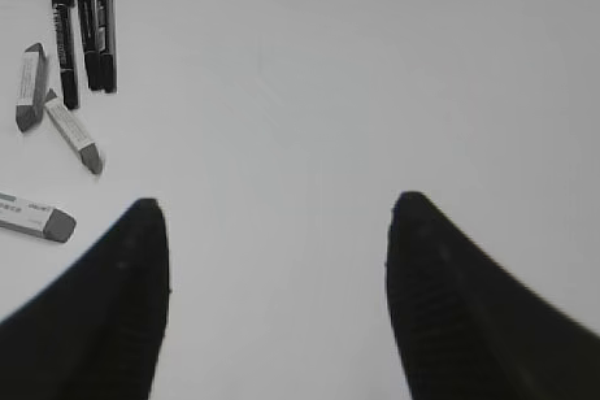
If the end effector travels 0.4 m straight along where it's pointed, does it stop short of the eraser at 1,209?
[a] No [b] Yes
a

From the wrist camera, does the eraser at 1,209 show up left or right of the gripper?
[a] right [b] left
b

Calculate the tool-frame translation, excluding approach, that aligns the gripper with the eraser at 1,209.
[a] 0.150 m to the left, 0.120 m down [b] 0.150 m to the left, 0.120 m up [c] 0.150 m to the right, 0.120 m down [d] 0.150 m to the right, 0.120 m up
a

